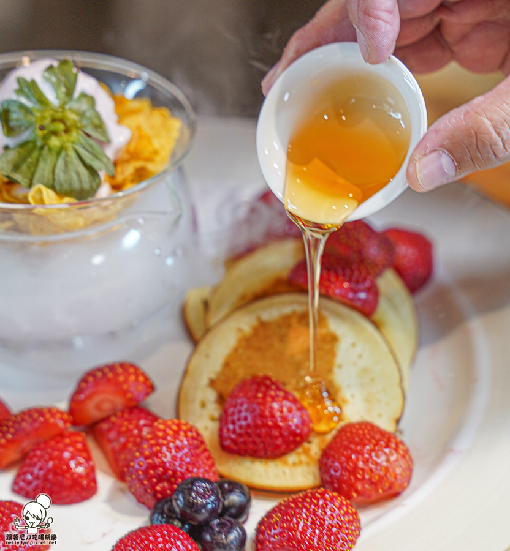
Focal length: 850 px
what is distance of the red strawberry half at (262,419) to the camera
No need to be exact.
27cm
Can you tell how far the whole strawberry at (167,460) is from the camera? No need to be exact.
26cm
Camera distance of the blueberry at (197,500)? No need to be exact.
24cm
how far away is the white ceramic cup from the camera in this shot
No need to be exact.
27cm
